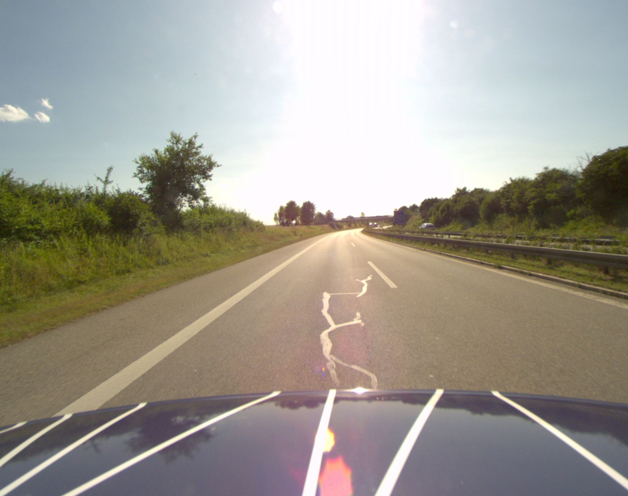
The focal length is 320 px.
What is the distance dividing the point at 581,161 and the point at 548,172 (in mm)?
7958

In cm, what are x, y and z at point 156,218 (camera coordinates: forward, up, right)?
(2064, 192, -987)

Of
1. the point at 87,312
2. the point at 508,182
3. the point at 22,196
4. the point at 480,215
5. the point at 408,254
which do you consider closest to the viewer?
the point at 87,312

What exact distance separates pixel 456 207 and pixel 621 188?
35.3 metres

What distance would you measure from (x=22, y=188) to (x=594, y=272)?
63.0ft

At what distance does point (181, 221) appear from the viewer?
22.7 meters

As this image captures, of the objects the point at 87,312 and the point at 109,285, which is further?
the point at 109,285

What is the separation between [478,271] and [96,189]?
19011 millimetres

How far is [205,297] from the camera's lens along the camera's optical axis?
815cm

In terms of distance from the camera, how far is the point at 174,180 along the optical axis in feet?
78.0

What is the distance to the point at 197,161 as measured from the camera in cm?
2475

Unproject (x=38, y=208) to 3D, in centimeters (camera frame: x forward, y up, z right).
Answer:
(1325, 158, -1089)

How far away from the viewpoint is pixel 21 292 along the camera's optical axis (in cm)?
940

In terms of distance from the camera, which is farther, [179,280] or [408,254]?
[408,254]

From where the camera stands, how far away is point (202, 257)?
817 inches

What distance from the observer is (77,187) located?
16604mm

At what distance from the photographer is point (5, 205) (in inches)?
438

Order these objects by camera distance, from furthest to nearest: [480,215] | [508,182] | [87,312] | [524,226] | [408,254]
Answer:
[480,215] > [508,182] > [524,226] > [408,254] > [87,312]

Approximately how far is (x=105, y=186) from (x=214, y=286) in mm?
11594

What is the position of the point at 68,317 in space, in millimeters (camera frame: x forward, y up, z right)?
(6598, -1343, -4759)

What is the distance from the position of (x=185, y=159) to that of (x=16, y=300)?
18.3 meters

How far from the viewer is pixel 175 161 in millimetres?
25147

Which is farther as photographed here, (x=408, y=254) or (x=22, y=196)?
(x=408, y=254)
